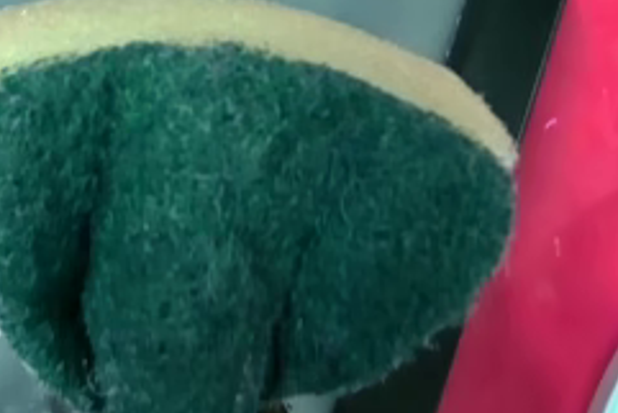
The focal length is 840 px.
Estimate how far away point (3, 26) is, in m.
0.068
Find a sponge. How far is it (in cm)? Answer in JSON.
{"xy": [224, 173], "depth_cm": 6.7}
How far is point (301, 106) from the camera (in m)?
0.066
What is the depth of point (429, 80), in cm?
7.1
